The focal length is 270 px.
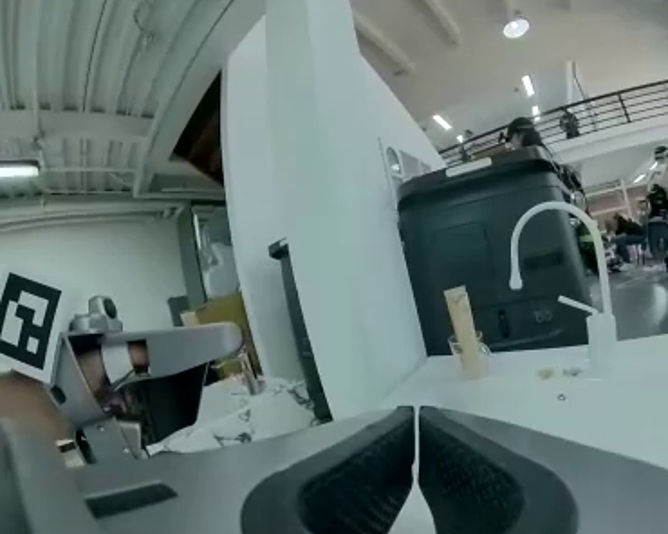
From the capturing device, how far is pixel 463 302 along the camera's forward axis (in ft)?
1.72

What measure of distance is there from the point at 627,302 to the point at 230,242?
12.645 ft

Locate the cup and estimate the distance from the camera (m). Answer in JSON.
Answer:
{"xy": [466, 350], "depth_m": 0.534}

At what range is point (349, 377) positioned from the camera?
2.190ft

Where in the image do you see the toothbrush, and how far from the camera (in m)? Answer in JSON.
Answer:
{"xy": [461, 314], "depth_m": 0.527}

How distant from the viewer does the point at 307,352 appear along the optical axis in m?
1.31

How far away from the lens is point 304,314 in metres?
0.76

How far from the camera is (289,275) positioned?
1.34 meters

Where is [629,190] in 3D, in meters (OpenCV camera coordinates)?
(5.033, -1.480, 2.898)

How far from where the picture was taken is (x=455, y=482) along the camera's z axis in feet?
0.22

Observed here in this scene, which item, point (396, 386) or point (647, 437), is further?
point (396, 386)

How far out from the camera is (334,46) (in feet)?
2.41

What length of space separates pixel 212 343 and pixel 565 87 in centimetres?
664.1

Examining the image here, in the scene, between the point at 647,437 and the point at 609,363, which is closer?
the point at 647,437

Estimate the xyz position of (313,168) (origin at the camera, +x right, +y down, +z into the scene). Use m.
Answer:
(-0.057, -0.241, 0.673)

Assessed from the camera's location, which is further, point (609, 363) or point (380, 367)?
point (380, 367)

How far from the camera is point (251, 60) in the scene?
1.63m

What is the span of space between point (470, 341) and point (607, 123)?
19.534 feet

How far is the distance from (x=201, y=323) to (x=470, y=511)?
1.58 metres
